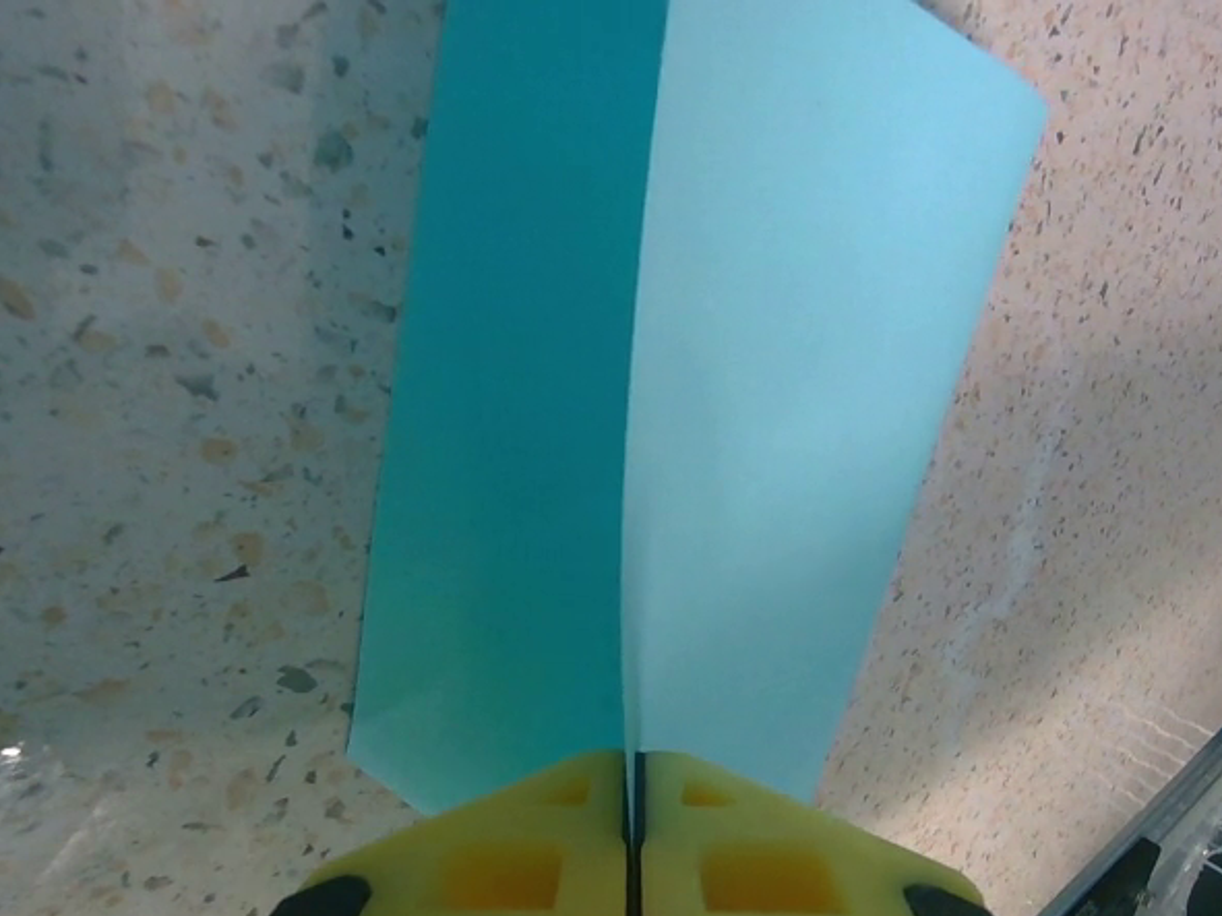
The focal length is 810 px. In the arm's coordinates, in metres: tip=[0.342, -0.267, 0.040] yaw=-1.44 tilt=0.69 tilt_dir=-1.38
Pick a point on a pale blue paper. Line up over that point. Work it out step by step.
Pale blue paper: pixel (489, 660)
Going straight down, the gripper lands at: (564, 726)
Offset right in the image ≈ -0.007 m
Offset up in the image ≈ 0.010 m
Image right, in the arm's axes = (cos(yaw), sin(yaw)) = (cos(-1.44), sin(-1.44)) = (0.130, -0.991)
Image up, in the arm's axes = (-sin(yaw), cos(yaw)) = (0.991, 0.130)
Move = offset right × image right + offset up × image up = -0.007 × (0.130, -0.991) + 0.010 × (0.991, 0.130) = (0.009, 0.008) m
Goal = tip + move = (0.342, -0.267) + (0.009, 0.008) = (0.351, -0.259) m
Distance to move = √(0.009² + 0.008²) = 0.012 m
Lined up before the move (within 0.02 m)? 0.012 < 0.02, so yes
